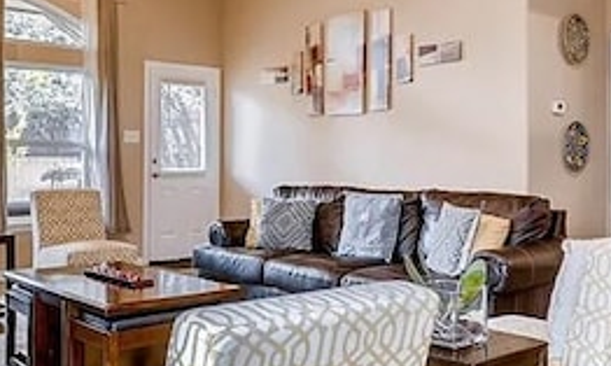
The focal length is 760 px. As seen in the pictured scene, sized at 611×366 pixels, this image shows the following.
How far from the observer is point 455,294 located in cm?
207

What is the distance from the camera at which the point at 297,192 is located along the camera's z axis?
19.9 feet

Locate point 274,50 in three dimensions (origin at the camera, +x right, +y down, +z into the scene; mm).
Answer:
(-324, -1318, 7562)

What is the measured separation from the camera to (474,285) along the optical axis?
207cm

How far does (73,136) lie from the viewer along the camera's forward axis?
23.3 ft

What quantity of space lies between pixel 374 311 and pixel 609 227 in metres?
5.39

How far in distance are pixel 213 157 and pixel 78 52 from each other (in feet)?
5.99

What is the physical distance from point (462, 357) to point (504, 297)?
7.79 ft

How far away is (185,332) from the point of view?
1.21 meters

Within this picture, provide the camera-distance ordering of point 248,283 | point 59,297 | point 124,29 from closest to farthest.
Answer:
point 59,297 < point 248,283 < point 124,29

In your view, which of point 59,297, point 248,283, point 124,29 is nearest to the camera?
point 59,297

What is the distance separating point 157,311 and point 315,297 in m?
2.11

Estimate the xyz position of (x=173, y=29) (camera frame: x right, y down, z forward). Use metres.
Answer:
(-1.37, -1.58, 7.80)

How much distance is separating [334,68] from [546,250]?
302cm

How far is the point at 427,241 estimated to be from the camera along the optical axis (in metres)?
4.79

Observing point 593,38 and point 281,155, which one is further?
point 281,155

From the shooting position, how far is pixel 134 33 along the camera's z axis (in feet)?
24.5

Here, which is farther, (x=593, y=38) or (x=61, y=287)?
(x=593, y=38)

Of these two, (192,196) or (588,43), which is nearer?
(588,43)

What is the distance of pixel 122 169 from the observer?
23.8ft

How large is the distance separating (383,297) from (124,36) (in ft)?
21.3

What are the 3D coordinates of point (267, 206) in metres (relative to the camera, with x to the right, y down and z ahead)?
(-0.30, 0.18, 5.72)

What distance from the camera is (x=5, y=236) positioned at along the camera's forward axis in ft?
16.6
